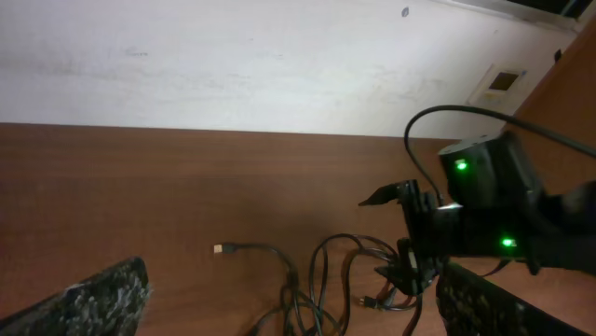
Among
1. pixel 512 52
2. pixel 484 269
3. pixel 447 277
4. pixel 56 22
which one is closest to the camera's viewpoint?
pixel 447 277

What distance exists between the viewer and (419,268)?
1.187 ft

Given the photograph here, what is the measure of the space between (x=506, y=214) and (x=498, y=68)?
0.71 metres

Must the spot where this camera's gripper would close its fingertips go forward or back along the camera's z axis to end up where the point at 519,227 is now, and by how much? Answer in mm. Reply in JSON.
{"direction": "forward", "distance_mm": 180}

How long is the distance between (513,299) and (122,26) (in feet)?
2.11

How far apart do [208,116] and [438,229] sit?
543 mm

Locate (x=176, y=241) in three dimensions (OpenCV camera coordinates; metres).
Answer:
(-0.201, 0.120, 0.496)

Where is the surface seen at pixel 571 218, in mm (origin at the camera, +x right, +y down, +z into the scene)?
(223, 41, 244)

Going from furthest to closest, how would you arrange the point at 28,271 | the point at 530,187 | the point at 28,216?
the point at 28,216 → the point at 28,271 → the point at 530,187

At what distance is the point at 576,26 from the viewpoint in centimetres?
81.1

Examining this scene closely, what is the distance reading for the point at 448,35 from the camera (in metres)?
0.71

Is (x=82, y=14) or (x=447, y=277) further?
(x=82, y=14)

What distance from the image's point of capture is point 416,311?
51.0 centimetres

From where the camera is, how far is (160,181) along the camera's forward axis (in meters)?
0.57

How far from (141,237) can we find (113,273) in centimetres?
46.4

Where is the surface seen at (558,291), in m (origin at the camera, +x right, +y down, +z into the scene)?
(0.541, 0.256, 0.622)

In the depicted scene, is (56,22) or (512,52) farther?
(512,52)

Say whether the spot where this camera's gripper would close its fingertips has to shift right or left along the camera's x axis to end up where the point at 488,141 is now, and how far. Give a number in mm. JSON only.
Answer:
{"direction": "right", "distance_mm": 178}

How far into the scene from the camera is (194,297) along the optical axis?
44.0 cm

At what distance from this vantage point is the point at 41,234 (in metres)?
0.45

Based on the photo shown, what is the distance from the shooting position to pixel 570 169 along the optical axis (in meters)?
0.84

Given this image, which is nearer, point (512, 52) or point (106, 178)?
point (106, 178)

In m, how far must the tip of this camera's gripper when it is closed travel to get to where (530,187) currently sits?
0.27

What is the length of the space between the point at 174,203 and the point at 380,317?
1.328 feet

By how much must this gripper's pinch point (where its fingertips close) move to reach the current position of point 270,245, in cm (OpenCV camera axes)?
(-4.8, 10.2, 43.8)

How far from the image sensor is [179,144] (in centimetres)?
66.2

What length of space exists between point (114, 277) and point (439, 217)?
344 mm
